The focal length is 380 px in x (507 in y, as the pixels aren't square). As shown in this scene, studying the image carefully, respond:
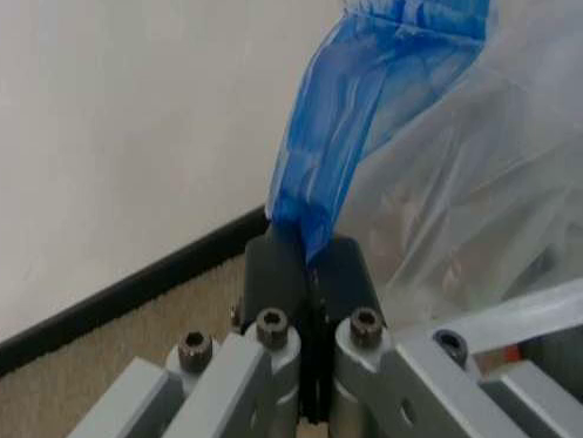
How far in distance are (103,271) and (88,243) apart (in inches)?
1.86

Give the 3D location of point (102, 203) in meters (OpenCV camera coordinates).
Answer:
(-0.254, -0.015, 0.492)

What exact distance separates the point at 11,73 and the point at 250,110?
26.6 centimetres

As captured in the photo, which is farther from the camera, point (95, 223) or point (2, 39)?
point (95, 223)

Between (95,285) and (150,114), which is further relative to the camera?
(95,285)

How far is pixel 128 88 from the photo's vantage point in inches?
16.69

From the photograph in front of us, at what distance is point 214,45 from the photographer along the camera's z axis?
1.393 feet

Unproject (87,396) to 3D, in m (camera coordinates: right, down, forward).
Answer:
(-0.298, 0.195, 0.528)

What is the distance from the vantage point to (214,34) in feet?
1.373

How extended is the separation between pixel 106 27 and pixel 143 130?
10.0 cm

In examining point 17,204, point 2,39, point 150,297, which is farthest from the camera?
point 150,297

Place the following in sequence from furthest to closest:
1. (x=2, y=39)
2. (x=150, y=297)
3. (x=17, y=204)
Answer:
(x=150, y=297) → (x=17, y=204) → (x=2, y=39)

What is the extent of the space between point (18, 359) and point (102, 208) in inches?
11.36

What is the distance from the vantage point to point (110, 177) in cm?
47.6

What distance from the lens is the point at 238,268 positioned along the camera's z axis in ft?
1.878

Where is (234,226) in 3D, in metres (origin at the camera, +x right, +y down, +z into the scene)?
(-0.086, 0.009, 0.566)

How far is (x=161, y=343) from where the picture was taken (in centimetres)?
54.2

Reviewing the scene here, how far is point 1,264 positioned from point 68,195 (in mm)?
141

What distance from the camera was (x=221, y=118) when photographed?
1.551 feet

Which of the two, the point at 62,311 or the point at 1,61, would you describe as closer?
the point at 1,61

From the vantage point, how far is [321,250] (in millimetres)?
121

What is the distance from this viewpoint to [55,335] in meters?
0.587

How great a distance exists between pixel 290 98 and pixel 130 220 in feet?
0.838
